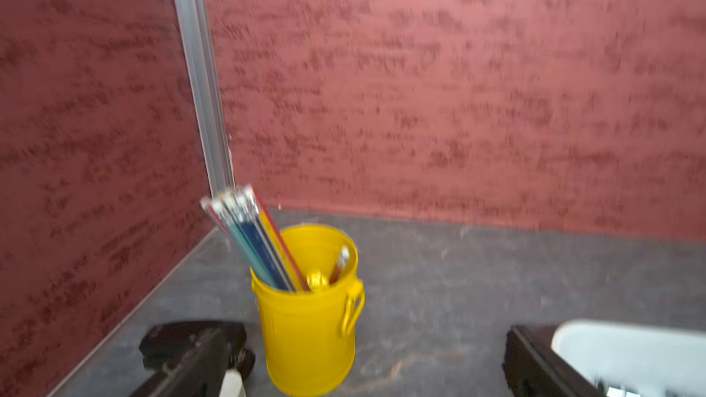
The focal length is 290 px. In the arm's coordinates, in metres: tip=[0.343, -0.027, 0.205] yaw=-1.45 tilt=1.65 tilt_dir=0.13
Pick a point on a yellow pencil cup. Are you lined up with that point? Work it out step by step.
Yellow pencil cup: pixel (311, 322)
Going straight down, the gripper lands: below the picture
Gap right in the picture ≈ -0.038 m
Gap up in the picture ≈ 0.110 m
Picture right, in the arm's axes = (cos(yaw), sin(yaw)) = (cos(-1.45), sin(-1.45)) = (0.121, -0.993)
Picture up, in the arm's axes = (-sin(yaw), cos(yaw)) = (0.993, 0.121)
Move = gap right × picture right + gap up × picture up = -0.038 × (0.121, -0.993) + 0.110 × (0.993, 0.121) = (0.105, 0.051) m
Target = tip + move = (0.343, -0.027) + (0.105, 0.051) = (0.448, 0.024) m
Length of the move = √(0.105² + 0.051²) = 0.117 m
Lined up (within 0.02 m)? 0.117 ≥ 0.02, so no
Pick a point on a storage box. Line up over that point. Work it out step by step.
Storage box: pixel (668, 346)
Going straight down, the gripper lands: below the picture
Gap right in the picture ≈ 0.306 m
Gap up in the picture ≈ 0.134 m
Picture right, in the arm's axes = (cos(yaw), sin(yaw)) = (cos(-1.45), sin(-1.45)) = (0.121, -0.993)
Picture up, in the arm's axes = (-sin(yaw), cos(yaw)) = (0.993, 0.121)
Move = gap right × picture right + gap up × picture up = 0.306 × (0.121, -0.993) + 0.134 × (0.993, 0.121) = (0.170, -0.288) m
Target = tip + move = (0.343, -0.027) + (0.170, -0.288) = (0.513, -0.315) m
Length of the move = √(0.170² + (-0.288)²) = 0.334 m
Lined up before moving (within 0.02 m)? 0.334 ≥ 0.02, so no
